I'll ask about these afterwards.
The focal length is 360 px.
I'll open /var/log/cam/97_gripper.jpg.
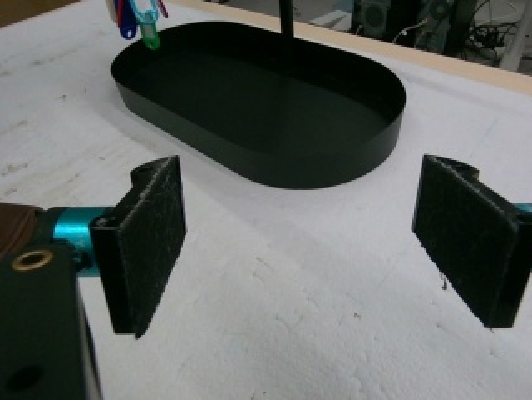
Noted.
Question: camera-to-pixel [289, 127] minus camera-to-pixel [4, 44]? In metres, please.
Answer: -0.216

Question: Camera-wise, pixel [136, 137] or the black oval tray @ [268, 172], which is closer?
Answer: black oval tray @ [268, 172]

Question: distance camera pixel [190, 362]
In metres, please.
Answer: 0.175

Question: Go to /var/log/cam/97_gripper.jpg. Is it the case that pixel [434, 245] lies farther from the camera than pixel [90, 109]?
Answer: No

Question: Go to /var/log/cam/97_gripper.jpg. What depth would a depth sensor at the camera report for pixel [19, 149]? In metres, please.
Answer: 0.321

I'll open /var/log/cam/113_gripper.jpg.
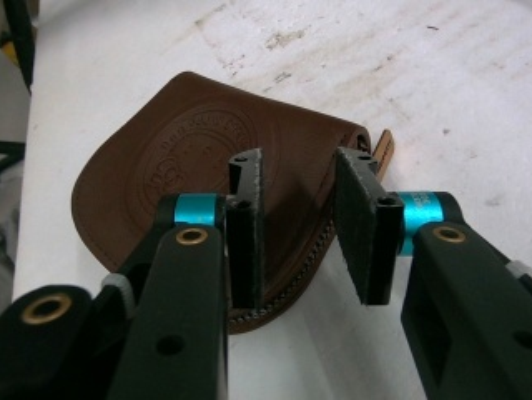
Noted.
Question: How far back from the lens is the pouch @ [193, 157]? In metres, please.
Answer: 0.130

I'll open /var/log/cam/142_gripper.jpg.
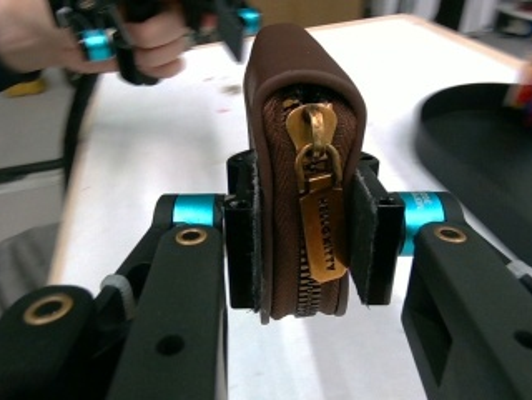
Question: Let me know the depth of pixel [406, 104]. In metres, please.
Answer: 0.388

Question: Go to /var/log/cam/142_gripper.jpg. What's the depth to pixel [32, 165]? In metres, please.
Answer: 1.481

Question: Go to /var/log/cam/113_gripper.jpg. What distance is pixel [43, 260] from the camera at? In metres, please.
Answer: 0.177

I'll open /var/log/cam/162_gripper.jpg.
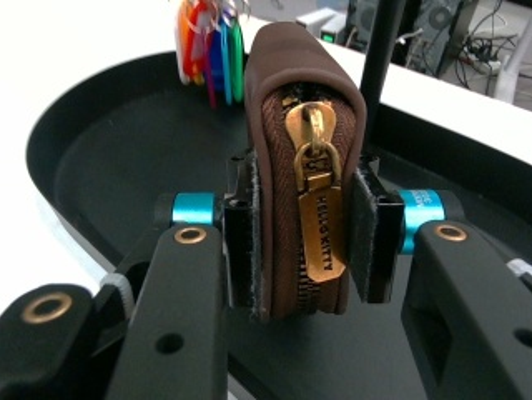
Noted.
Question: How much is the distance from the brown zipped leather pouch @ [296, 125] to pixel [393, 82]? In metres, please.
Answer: 0.251

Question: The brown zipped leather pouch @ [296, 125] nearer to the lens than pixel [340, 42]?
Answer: Yes

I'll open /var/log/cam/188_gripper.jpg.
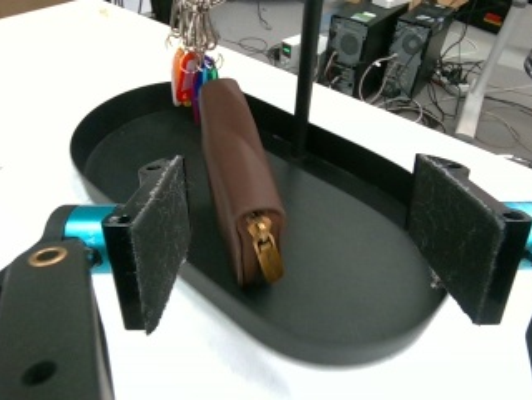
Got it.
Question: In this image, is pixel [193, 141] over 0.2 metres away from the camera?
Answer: Yes

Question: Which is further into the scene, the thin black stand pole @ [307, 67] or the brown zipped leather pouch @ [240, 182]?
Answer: thin black stand pole

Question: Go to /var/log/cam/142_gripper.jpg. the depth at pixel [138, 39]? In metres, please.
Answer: 0.255

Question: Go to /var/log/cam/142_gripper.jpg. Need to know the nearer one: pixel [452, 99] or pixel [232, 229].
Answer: pixel [232, 229]

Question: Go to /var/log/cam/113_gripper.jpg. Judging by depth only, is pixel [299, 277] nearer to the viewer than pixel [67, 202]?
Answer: Yes

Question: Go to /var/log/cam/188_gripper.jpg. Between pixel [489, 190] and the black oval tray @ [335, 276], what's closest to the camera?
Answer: black oval tray @ [335, 276]

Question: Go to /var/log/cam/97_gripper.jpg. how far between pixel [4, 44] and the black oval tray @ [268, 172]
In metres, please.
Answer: 0.504

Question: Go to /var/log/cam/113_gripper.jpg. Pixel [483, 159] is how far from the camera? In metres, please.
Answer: 0.120

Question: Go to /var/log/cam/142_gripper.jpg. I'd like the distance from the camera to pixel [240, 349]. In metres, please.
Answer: 0.194

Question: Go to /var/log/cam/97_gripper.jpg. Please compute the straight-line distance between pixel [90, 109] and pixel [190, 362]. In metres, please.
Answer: 0.284

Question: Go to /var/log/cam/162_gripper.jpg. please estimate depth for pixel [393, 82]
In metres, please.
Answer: 0.298

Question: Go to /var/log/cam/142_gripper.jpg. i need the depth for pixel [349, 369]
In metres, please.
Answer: 0.181

